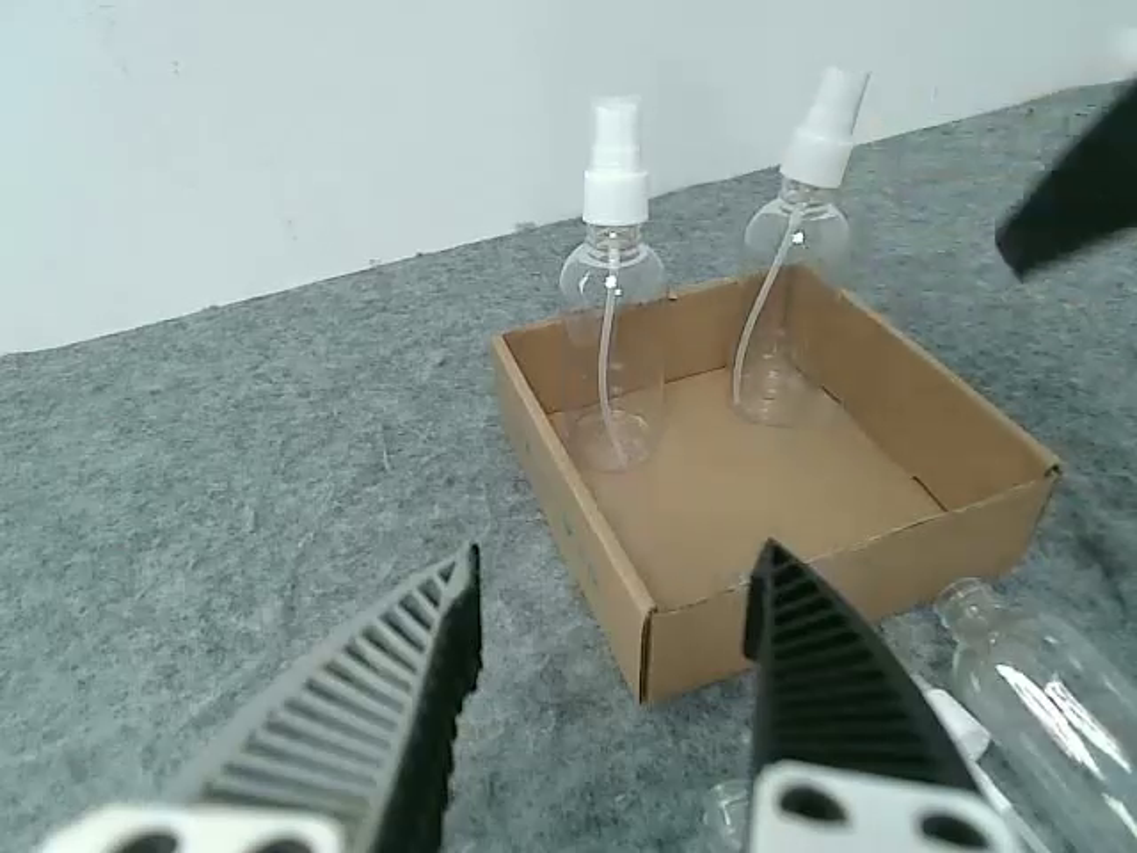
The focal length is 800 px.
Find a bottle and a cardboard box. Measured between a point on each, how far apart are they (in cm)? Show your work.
Bottle: at (613, 292), depth ≈ 29.9 cm
Cardboard box: at (910, 487), depth ≈ 32.5 cm
Offset in the image plane ≈ 14.2 cm
Depth offset = 32.5 - 29.9 = 2.6 cm
Distance = sqrt(offset in the image plane^2 + depth offset^2) = sqrt(14.2^2 + 2.6^2) = 14.4 cm
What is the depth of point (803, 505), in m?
0.326
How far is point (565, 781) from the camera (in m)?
0.235
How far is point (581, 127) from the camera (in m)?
0.493
